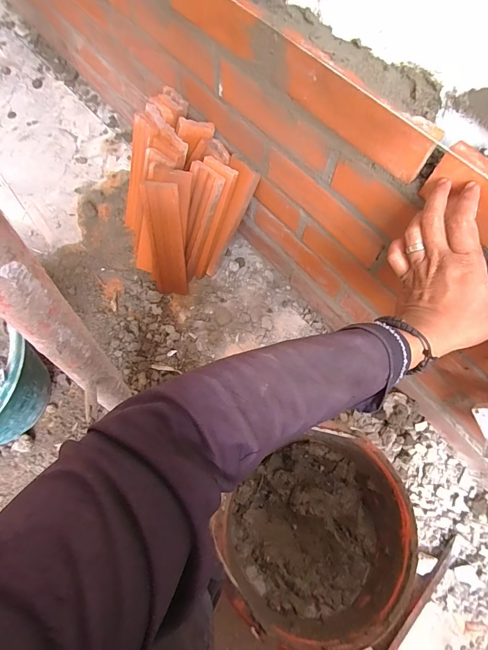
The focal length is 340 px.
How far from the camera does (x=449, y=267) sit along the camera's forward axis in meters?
0.311

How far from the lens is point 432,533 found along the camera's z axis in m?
0.544

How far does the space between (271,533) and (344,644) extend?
0.134 metres

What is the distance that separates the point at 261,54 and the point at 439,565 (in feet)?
2.485

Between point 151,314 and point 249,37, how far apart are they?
18.23 inches

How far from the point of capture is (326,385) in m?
0.251

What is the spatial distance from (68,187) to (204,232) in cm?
41.8

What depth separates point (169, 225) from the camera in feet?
1.952

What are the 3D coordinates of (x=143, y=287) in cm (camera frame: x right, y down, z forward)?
(-20.7, -7.8, 70.9)

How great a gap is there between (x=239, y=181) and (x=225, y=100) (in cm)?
12.0

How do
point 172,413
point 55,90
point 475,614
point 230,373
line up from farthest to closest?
point 55,90 → point 475,614 → point 230,373 → point 172,413

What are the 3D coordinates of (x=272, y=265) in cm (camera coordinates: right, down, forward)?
(6.3, -13.1, 75.5)

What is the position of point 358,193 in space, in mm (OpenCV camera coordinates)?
(147, -169, 442)

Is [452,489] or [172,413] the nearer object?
[172,413]

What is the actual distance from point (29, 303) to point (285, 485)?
1.336 ft

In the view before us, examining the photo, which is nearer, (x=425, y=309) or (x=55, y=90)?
(x=425, y=309)

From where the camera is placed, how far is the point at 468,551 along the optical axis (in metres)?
0.532

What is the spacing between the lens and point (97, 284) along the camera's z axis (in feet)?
2.342

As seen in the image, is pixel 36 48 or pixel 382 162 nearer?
pixel 382 162

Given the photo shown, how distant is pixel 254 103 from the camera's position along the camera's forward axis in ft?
1.626

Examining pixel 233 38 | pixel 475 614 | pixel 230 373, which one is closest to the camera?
pixel 230 373

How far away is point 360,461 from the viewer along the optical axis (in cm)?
47.1

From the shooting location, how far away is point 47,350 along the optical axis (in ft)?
0.948
